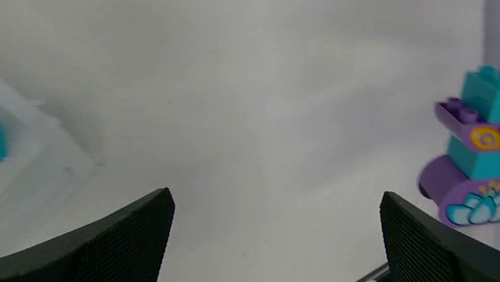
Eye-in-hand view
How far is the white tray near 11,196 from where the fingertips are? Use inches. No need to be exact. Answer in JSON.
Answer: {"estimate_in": 9}
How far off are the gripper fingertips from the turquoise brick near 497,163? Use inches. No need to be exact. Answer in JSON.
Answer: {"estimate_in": 6}
